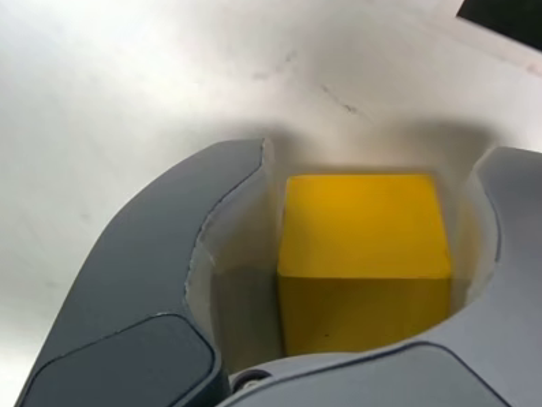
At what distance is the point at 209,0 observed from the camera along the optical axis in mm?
146

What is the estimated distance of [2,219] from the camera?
0.658ft

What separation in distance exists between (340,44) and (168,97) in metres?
0.055

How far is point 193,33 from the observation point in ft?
0.498

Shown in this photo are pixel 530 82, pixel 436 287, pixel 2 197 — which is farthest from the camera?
pixel 2 197

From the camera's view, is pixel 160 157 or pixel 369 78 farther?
pixel 160 157

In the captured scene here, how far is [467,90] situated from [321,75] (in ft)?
0.137

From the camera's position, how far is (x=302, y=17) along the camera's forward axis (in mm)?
145

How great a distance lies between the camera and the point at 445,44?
0.144 metres

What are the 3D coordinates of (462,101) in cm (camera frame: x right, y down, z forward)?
(5.5, -2.9, 15.3)

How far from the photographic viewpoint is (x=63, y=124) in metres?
0.174

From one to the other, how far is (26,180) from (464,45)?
0.496 ft

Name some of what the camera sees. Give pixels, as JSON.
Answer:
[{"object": "yellow cube", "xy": [365, 241]}]

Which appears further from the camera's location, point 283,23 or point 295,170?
point 295,170

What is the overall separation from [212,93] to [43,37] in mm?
53

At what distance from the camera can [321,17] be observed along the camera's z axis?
0.144 meters

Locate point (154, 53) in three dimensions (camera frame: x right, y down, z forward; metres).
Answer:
(-0.034, -0.044, 0.157)

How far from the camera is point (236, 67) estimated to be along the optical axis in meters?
0.156
